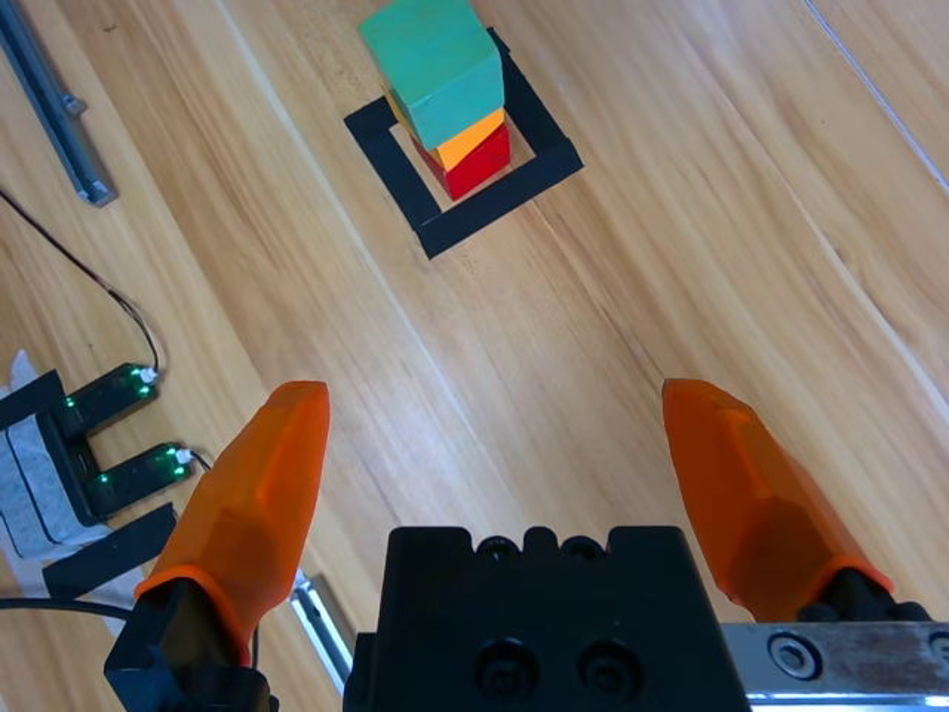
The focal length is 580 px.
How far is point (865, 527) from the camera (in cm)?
29.7
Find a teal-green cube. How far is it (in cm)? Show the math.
Pixel: (436, 55)
Edges: (390, 88), (487, 34)
Size in pixels = sqrt((487 - 390)^2 + (88 - 34)^2) = 111 px
Real size ≈ 4.1 cm
Distance from the camera = focal length * real size / size in pixels = 580 * 4.1 / 111 = 21.4 cm
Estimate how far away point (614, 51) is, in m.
0.331
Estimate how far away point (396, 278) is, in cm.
33.2
